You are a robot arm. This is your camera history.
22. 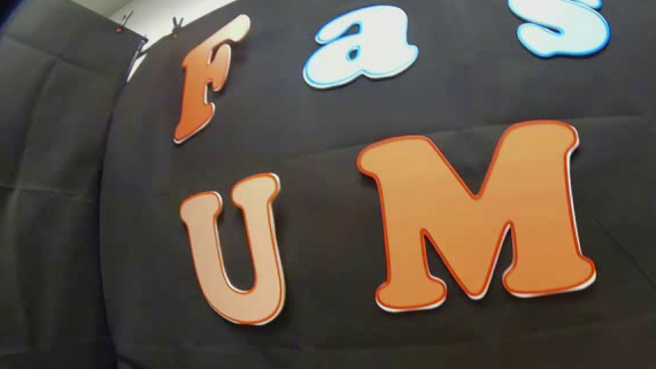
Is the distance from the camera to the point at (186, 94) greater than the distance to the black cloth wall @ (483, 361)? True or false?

True

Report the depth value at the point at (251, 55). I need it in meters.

0.520

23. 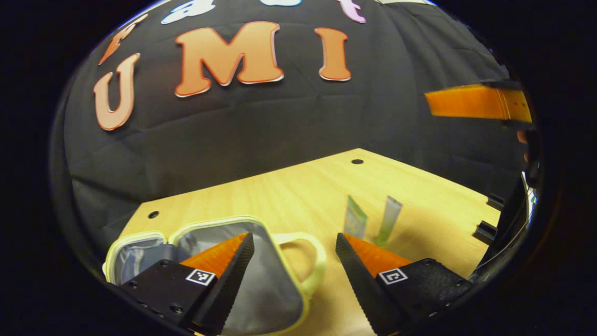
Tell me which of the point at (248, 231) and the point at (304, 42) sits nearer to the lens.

point at (248, 231)

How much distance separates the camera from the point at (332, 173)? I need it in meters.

0.637

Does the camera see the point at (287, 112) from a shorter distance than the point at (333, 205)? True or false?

False

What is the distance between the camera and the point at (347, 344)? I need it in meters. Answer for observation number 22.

0.388

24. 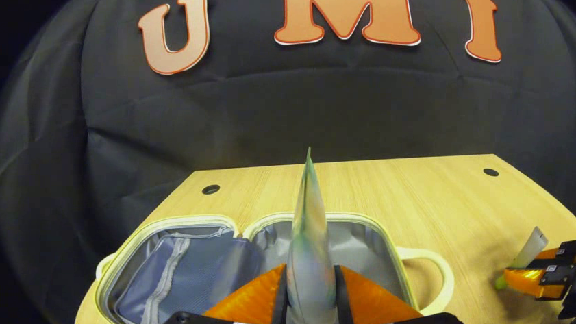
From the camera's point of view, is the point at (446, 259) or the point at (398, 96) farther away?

point at (398, 96)

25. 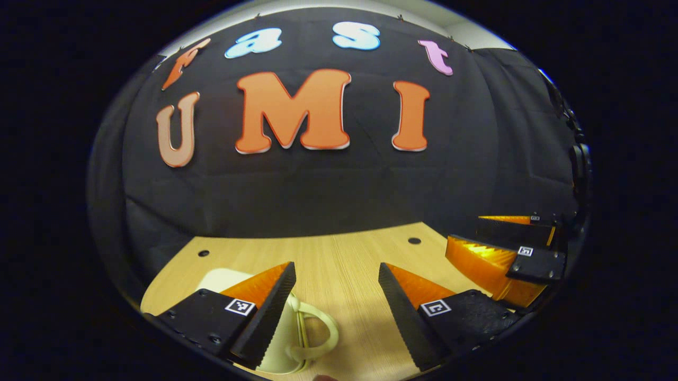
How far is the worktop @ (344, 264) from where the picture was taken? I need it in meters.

0.576

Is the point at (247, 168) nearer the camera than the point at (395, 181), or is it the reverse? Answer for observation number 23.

point at (395, 181)

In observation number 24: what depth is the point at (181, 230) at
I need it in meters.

0.388

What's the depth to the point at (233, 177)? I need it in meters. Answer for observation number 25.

0.520

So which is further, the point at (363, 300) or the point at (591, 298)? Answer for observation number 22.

point at (363, 300)

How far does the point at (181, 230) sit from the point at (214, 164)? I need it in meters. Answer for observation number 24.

0.390

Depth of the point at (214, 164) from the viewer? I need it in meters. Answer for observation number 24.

0.747

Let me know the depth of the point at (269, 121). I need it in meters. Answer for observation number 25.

0.461

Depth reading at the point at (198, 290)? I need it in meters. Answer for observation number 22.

0.489

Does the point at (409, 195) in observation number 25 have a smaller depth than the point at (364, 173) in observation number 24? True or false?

False

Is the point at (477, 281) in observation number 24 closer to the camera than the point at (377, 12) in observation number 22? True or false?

True

